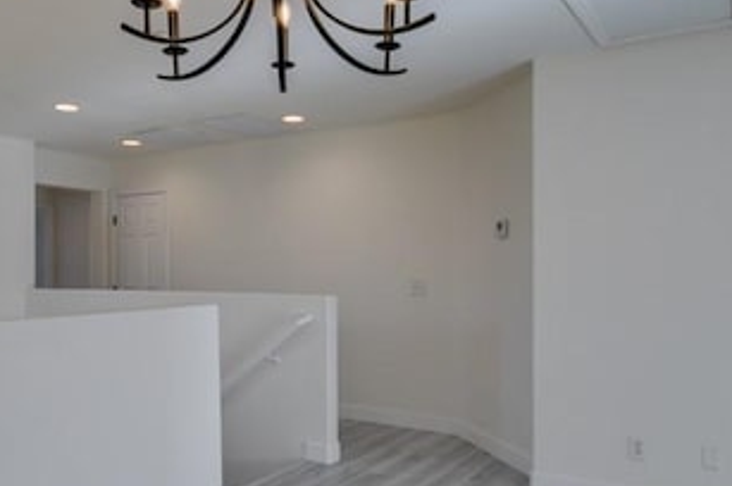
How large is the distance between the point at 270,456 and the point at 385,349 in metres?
1.46

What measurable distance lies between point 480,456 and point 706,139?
249 cm

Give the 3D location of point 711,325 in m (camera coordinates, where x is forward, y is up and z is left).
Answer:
(3.65, -0.43, -1.76)

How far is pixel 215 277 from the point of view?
6492mm

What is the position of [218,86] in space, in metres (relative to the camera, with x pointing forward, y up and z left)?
(4.35, 1.06, 1.02)

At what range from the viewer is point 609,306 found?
12.7ft

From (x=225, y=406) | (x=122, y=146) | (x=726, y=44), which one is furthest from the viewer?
(x=122, y=146)

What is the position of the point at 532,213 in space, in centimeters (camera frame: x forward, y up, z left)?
(407, 17, -97)

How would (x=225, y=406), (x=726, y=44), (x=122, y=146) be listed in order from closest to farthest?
(x=726, y=44) → (x=225, y=406) → (x=122, y=146)

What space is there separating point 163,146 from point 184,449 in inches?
159

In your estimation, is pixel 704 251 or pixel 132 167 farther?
pixel 132 167

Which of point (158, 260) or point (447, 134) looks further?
point (158, 260)

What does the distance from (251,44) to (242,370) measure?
2.39m

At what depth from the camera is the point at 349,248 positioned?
5.85m

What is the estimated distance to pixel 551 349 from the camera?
4.00 metres

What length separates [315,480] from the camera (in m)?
4.04

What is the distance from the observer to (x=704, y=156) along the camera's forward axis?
368 centimetres

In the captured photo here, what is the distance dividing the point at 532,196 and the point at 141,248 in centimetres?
449

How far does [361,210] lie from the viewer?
19.0ft

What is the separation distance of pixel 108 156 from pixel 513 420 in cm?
503

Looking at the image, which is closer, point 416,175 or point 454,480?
point 454,480

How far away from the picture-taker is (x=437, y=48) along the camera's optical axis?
12.2 ft

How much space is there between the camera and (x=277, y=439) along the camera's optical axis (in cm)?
463
